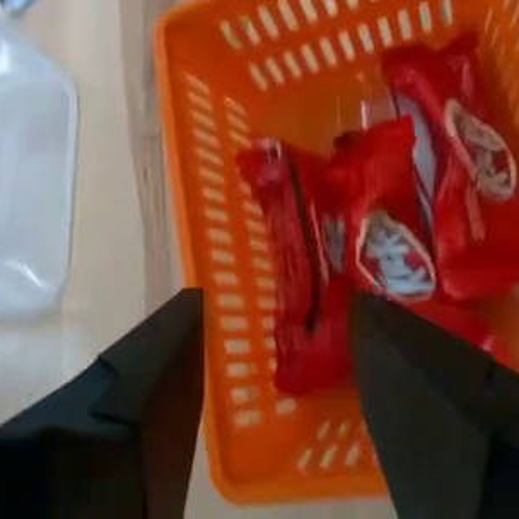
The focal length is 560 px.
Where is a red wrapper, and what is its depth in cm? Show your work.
Location: (487, 214)
Edges: (438, 50), (503, 293)
Apparent span = sqrt((503 - 438)^2 + (293 - 50)^2) = 252 px
Physical span: about 8.0 cm
Depth = focal length * physical span / apparent span = 560 * 8.0 / 252 = 17.8 cm
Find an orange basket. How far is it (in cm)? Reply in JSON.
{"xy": [270, 46], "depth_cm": 20.0}
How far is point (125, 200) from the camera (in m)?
0.246
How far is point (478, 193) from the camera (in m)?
0.167
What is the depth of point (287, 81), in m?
0.216
